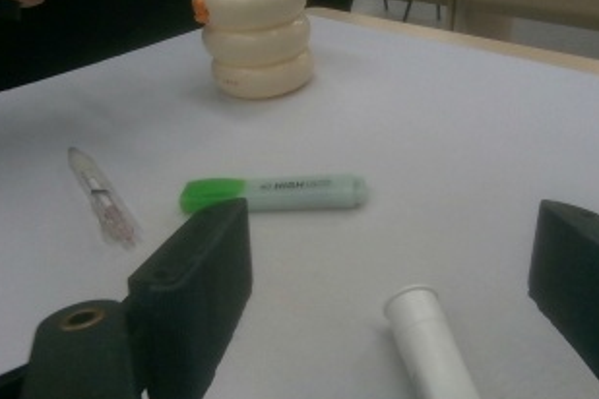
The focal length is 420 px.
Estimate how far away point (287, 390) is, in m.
0.18
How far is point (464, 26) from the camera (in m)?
1.88
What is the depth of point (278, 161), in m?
0.32
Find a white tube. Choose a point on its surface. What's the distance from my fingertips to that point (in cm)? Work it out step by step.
Where the fingertips would meet: pixel (385, 220), depth ≈ 11.2 cm
White tube: pixel (437, 365), depth ≈ 16.3 cm
Ahead = object depth − fingertip depth = 16.3 − 11.2 = 5.1 cm
Right of the fingertips ≈ 2.4 cm
Down from the fingertips ≈ 5.9 cm
Straight-line distance = √(ahead² + right² + down²) = √(5.1² + 2.4² + 5.9²) = 8.2 cm
